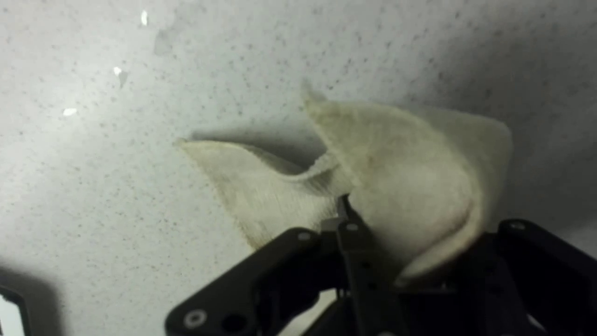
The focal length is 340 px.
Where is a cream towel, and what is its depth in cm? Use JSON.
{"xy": [415, 159], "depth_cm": 13.2}
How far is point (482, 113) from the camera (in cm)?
14.4
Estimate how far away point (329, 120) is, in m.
0.15
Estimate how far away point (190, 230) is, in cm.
20.1
